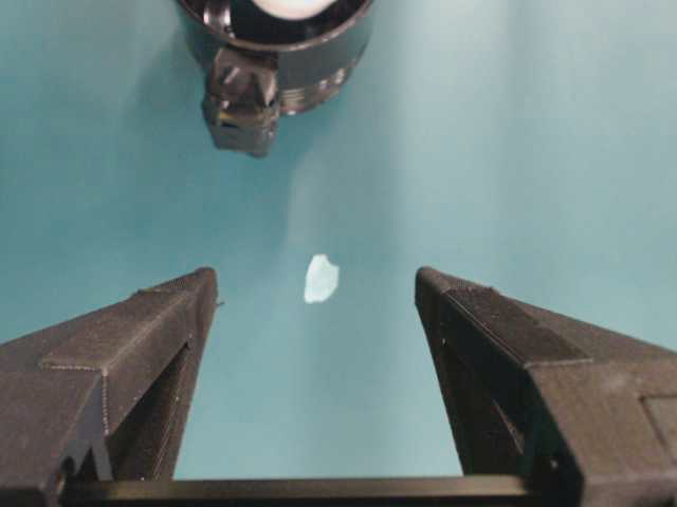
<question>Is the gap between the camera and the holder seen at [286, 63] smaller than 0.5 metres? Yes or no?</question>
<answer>Yes.</answer>
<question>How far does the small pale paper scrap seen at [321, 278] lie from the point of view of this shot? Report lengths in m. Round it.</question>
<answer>0.26 metres.</answer>
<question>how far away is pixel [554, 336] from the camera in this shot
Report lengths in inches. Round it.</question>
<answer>4 inches.</answer>
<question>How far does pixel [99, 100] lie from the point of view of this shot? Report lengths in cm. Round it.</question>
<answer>26 centimetres.</answer>
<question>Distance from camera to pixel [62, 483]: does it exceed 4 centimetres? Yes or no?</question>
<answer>Yes.</answer>
